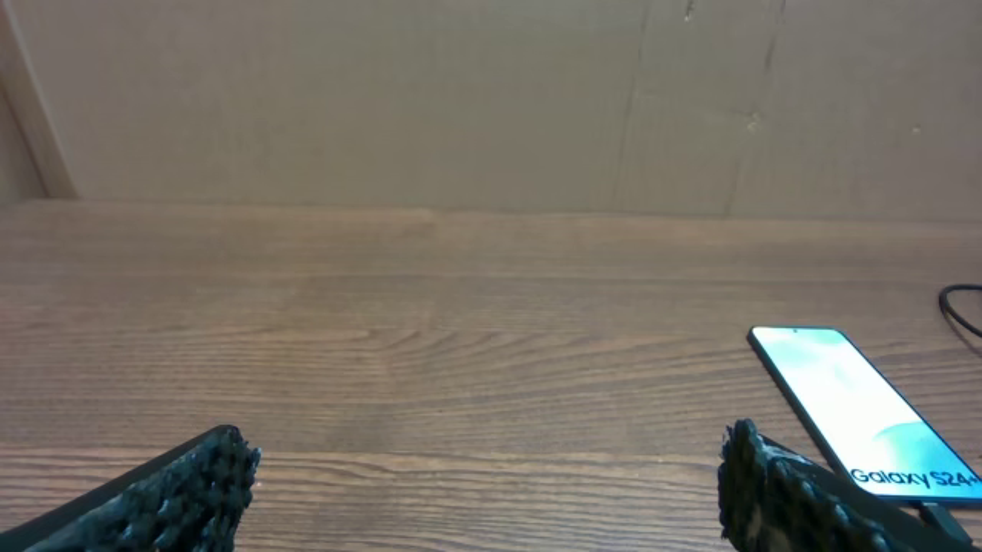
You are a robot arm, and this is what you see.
Q1. Need depth of the phone from the camera. Answer in m. A rough figure will do.
A1. 0.30 metres

Q2. right of the claw: the phone?
A2. yes

